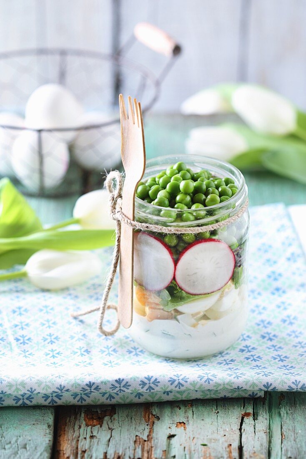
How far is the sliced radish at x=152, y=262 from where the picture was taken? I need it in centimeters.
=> around 55.6 cm
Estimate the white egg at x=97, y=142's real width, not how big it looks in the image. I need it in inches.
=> around 1.8 in
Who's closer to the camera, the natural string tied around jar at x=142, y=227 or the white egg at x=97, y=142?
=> the natural string tied around jar
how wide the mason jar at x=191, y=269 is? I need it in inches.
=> around 2.9 in
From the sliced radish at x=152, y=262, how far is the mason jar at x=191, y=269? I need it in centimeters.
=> around 2.8 cm
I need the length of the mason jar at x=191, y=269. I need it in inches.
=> around 5.3 in
